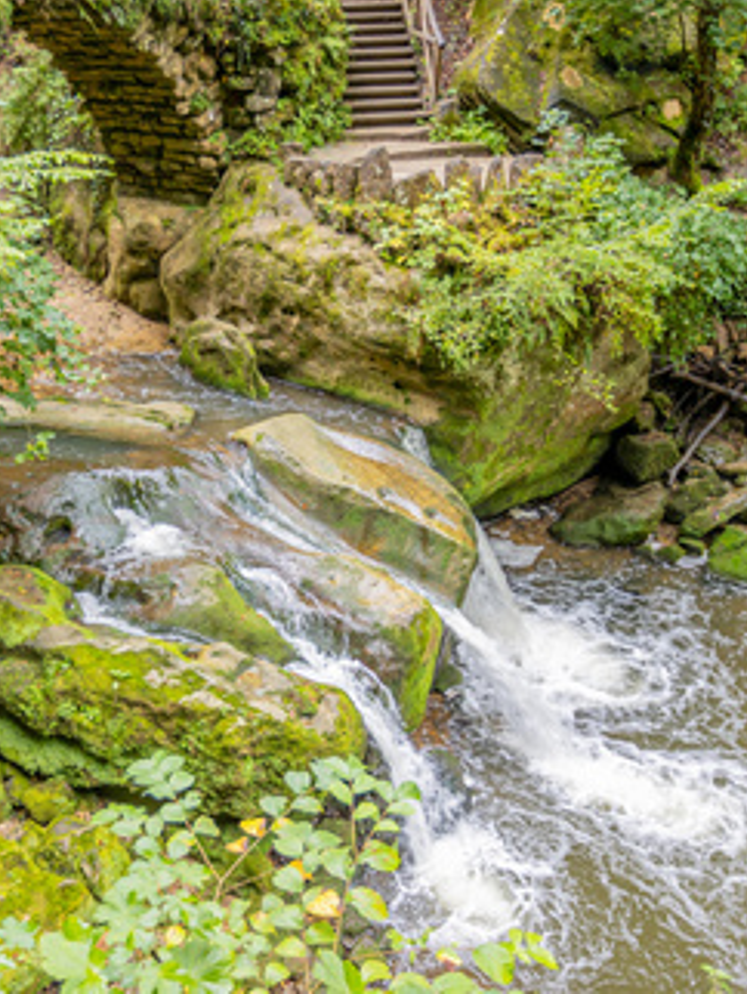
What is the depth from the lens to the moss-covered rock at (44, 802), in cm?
416.6
